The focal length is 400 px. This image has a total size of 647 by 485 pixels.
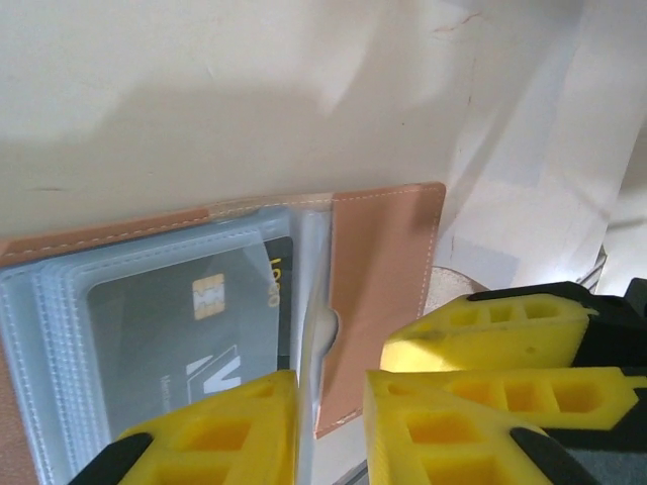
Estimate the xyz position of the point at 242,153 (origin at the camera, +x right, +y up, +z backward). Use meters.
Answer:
(-0.023, 0.024, -0.109)

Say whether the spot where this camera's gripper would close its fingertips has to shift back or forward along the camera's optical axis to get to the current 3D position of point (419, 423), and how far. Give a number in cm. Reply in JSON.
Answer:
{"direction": "back", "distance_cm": 2.3}

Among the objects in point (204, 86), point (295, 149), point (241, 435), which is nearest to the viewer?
point (241, 435)

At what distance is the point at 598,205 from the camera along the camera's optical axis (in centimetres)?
44.7

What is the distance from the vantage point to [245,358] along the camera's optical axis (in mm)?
116

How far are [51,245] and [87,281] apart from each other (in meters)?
0.012

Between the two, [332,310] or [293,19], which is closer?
[293,19]

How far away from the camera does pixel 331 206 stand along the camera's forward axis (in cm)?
12.8

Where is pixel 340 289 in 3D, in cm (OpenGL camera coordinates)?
(0.6, -1.7, -14.0)

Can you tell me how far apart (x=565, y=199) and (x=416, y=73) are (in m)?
0.264

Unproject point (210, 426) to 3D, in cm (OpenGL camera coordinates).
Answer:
(-2.1, -3.4, -7.2)

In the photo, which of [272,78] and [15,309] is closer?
[15,309]

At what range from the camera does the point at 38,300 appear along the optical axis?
75 mm

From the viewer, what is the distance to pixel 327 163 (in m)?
0.133

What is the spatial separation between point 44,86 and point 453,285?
190 mm

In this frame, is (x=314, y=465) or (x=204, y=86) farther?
(x=314, y=465)

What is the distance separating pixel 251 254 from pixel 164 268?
0.023 m

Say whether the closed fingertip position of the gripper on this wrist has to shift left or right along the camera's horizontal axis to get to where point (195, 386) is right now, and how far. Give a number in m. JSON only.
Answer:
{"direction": "left", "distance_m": 0.036}

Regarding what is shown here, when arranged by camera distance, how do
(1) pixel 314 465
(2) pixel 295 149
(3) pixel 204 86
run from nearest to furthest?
1. (3) pixel 204 86
2. (2) pixel 295 149
3. (1) pixel 314 465

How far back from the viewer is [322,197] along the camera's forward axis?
0.133 m

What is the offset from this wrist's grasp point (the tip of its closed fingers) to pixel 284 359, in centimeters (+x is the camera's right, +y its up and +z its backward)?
(-1.5, -0.4, -3.7)

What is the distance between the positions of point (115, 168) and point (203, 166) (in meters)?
0.021

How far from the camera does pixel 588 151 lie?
35.4 centimetres

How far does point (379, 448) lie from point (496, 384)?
1.76 inches

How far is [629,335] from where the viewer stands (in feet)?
0.375

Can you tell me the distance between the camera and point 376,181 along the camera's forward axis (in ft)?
0.506

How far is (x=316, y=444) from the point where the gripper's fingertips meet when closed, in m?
0.106
